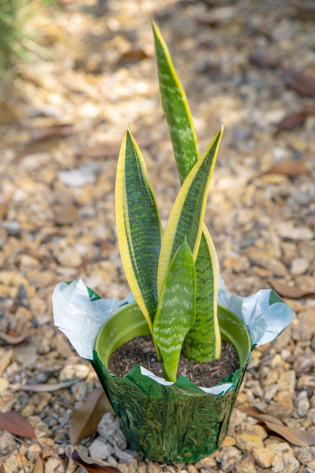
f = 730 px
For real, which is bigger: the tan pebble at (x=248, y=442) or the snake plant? snake plant
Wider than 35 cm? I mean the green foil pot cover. no
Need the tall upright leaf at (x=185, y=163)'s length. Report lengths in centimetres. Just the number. 27.7
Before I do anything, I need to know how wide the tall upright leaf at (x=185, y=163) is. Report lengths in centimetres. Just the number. 4.1
